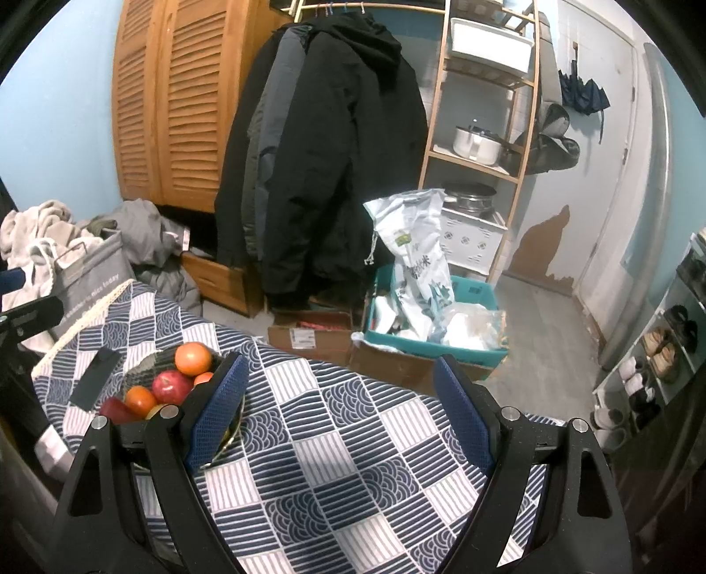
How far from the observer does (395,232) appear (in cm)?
55.5

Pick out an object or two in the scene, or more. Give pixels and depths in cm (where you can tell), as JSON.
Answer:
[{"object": "shoe rack", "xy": [662, 349]}, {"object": "plate", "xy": [145, 367], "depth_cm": 40.3}]

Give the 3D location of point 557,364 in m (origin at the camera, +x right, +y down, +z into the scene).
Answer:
(1.036, 0.378, 0.958)

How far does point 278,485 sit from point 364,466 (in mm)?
127

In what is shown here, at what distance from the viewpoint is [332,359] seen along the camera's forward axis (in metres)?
0.843

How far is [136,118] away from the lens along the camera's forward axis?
0.663 meters

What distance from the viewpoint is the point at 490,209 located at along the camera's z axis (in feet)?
2.521

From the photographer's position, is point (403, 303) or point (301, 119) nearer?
point (301, 119)

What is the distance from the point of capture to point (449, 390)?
9.2cm

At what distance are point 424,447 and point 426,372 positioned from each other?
0.860ft

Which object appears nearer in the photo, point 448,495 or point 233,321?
point 448,495

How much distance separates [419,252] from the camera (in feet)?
2.116

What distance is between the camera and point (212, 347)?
0.464 meters

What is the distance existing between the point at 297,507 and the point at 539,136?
1015 millimetres

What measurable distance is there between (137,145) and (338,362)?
3.658ft

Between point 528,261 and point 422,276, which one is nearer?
point 422,276

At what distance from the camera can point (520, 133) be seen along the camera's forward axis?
0.712 m

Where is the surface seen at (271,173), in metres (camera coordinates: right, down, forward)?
(-0.160, -0.256, 0.574)
